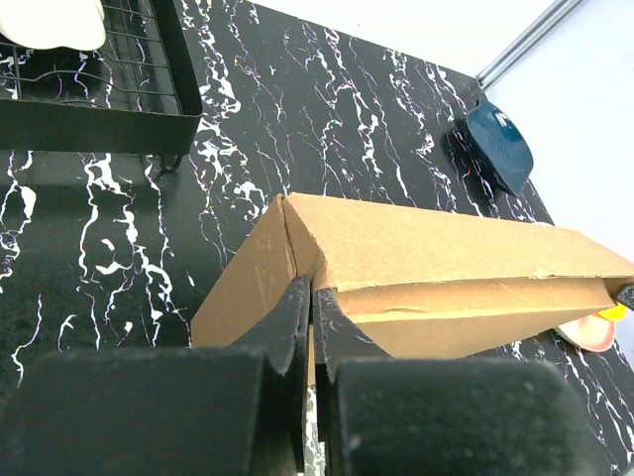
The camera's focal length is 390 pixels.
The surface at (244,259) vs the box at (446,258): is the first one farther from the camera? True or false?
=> True.
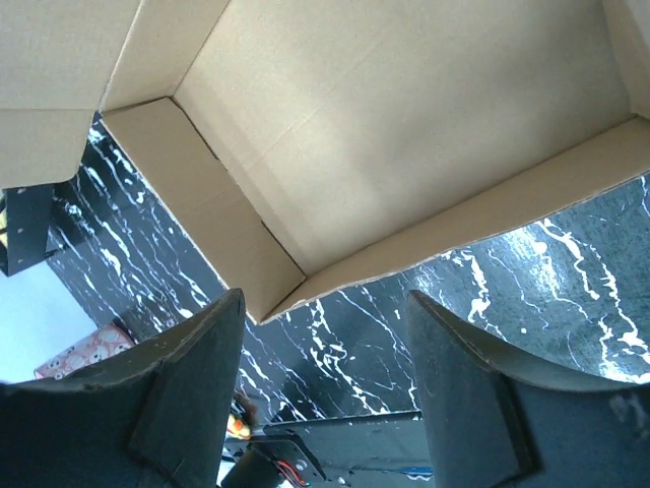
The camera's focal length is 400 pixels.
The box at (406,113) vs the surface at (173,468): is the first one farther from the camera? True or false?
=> True.
